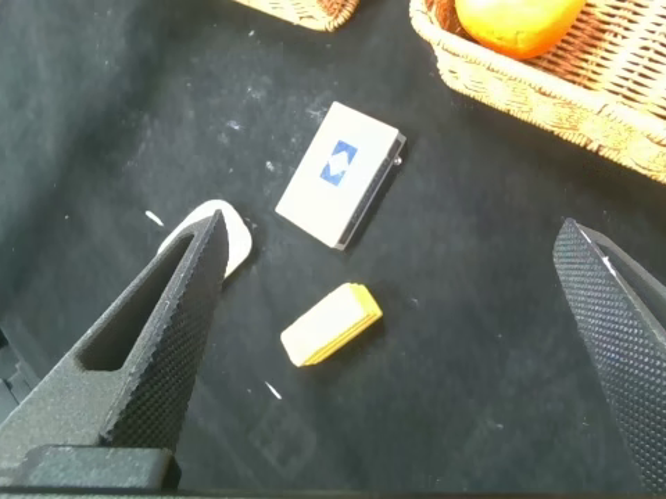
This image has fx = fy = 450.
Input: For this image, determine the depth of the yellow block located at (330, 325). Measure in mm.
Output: About 309 millimetres
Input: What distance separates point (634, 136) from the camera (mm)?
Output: About 220 millimetres
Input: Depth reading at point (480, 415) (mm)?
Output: About 281 millimetres
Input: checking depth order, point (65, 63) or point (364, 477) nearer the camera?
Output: Point (364, 477)
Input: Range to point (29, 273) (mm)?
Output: About 529 millimetres
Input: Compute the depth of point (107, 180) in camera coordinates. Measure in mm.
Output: About 488 millimetres
